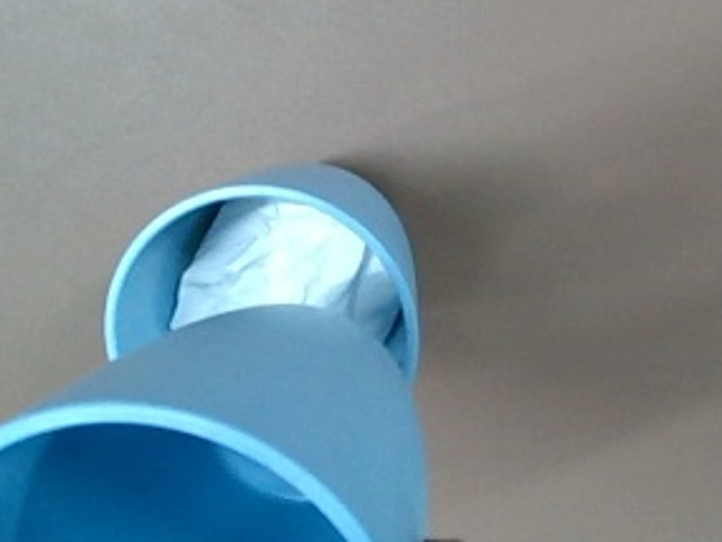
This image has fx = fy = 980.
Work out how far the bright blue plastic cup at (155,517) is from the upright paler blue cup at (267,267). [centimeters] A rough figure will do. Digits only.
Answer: 11
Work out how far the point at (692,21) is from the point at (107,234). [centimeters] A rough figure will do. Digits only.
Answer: 22
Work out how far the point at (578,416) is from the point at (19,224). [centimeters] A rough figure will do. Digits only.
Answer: 22
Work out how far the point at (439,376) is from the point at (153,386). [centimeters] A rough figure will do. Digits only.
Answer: 23
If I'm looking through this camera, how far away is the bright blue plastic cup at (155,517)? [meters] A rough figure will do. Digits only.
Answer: 0.22
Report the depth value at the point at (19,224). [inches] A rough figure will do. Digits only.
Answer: 14
